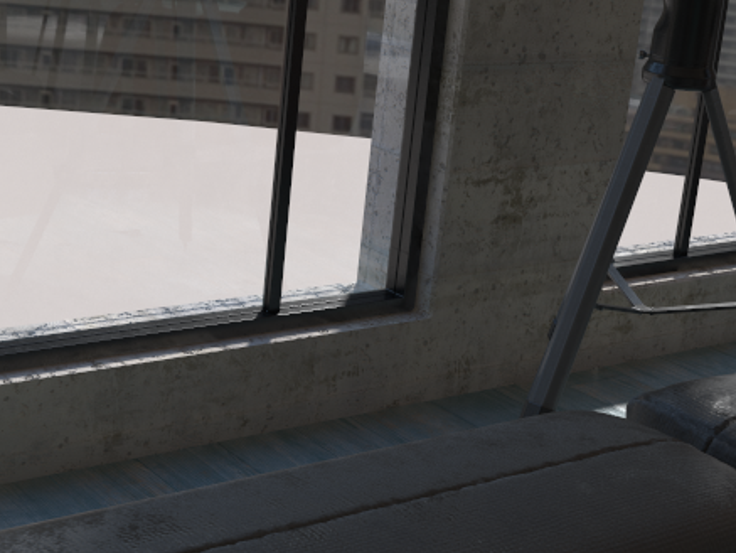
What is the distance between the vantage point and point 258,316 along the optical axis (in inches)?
103

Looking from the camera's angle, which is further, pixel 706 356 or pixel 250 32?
pixel 706 356

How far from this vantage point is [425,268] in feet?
9.21

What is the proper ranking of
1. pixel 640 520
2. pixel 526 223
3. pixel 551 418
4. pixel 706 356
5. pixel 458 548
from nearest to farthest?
1. pixel 458 548
2. pixel 640 520
3. pixel 551 418
4. pixel 526 223
5. pixel 706 356

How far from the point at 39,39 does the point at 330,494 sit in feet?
5.06

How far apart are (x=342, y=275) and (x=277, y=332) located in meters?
0.18

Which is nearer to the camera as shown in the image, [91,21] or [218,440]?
[91,21]

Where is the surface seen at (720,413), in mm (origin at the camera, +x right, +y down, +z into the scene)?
(244, 95, 1058)

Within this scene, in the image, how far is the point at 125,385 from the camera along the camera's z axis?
95.6 inches

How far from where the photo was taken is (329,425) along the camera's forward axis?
2.70 meters

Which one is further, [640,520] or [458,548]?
[640,520]

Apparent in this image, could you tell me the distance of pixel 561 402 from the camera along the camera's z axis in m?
2.94

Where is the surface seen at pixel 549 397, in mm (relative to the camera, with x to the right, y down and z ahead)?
(248, 164, 2071)

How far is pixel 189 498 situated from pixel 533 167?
6.88 ft

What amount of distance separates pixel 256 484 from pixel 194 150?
1.65m

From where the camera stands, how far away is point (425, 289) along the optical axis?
111 inches

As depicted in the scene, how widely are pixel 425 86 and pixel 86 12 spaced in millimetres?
697

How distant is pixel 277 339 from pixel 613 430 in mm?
1655

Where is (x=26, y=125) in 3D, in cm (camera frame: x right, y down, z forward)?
(-52, -23, 226)

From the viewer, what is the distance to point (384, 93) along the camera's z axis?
2677mm

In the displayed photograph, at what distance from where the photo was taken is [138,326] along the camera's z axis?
250 centimetres

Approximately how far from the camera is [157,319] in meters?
2.52

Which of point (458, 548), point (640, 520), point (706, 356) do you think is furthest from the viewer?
point (706, 356)
